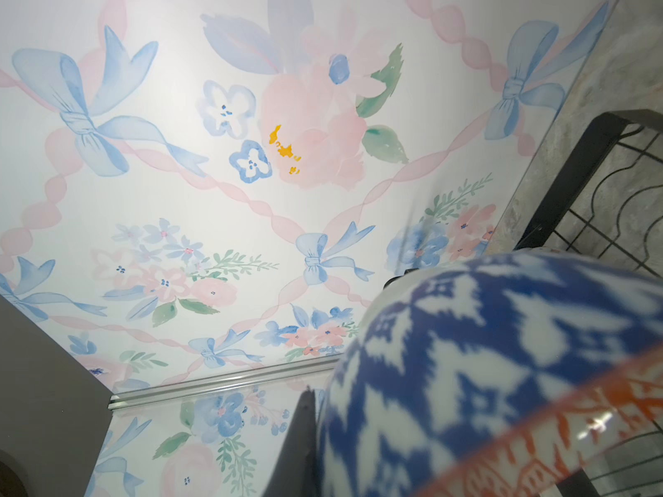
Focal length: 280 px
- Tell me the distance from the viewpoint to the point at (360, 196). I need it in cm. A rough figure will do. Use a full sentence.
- The camera sees the point at (360, 196) at a depth of 48 cm.
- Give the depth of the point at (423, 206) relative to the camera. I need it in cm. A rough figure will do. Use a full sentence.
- The point at (423, 206) sits 52 cm from the camera.
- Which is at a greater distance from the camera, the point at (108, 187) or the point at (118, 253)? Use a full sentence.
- As for the point at (108, 187) and the point at (118, 253), the farther away is the point at (118, 253).
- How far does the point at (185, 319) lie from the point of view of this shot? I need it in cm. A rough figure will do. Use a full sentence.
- Relative to the camera, the point at (185, 319) sits at a depth of 62 cm.
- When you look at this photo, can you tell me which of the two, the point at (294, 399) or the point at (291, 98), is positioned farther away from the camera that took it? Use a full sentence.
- In this photo, of the point at (294, 399) and the point at (291, 98), the more distant one is the point at (294, 399).
